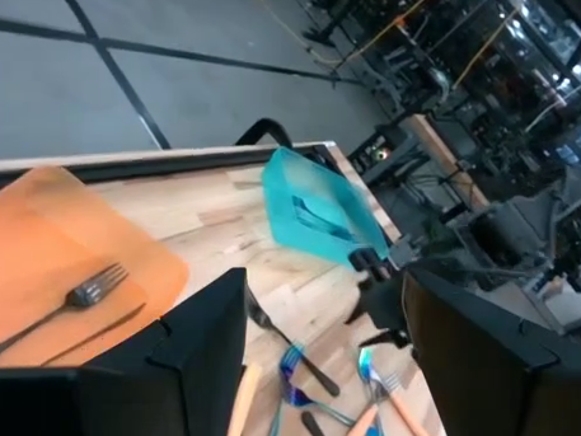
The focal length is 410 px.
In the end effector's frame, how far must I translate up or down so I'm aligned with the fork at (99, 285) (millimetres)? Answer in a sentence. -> You'd move 155 millimeters down.
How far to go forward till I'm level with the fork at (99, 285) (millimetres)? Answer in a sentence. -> The fork at (99, 285) is 271 millimeters ahead.
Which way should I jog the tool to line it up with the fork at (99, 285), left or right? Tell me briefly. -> From what I can see, left.
